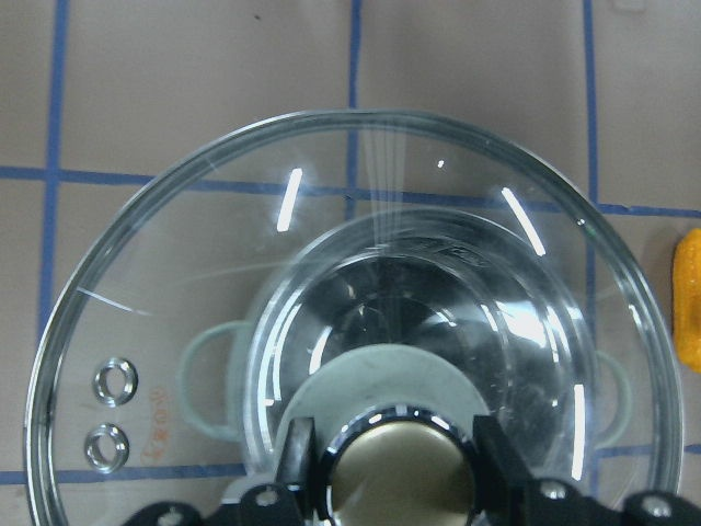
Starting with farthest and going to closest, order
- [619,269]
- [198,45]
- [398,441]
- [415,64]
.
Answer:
[415,64], [198,45], [619,269], [398,441]

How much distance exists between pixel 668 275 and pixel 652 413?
0.34m

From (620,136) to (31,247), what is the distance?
21.40 inches

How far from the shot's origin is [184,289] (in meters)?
0.41

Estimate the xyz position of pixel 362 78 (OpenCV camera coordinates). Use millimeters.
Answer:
(6, -166, 457)

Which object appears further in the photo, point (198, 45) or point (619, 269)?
point (198, 45)

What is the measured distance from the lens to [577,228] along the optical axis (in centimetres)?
22.7

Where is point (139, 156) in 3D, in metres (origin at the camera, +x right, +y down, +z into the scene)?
(-0.178, -0.088, 0.418)

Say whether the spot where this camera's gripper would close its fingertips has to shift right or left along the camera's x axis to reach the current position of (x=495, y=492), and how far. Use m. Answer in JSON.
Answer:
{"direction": "right", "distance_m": 0.021}

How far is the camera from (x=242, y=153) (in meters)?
0.21

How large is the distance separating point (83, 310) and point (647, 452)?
0.24 meters

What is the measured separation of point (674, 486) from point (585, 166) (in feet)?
1.14

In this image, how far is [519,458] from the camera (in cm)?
12.6

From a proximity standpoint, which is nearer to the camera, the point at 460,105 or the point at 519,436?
the point at 519,436

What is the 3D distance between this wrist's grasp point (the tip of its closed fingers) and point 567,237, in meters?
0.13

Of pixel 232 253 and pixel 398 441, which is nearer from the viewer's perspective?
pixel 398 441

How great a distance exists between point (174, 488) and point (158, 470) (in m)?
0.02

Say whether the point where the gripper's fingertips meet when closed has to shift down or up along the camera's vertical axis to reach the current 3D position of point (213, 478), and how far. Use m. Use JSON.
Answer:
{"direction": "down", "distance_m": 0.120}

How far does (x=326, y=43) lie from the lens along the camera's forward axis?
1.485 ft

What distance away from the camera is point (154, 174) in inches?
16.53

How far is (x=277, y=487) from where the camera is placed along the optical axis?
115 millimetres

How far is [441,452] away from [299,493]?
43 millimetres

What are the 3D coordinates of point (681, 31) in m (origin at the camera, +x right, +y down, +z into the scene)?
(0.340, -0.240, 0.524)

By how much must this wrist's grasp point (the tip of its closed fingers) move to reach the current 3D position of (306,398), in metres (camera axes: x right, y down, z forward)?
(-0.028, -0.014, 0.005)

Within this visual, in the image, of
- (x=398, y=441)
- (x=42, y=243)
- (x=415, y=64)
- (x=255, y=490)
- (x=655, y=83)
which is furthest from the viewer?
(x=655, y=83)

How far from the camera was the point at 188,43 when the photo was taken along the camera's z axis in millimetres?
430

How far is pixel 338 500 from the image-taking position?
5.29 inches
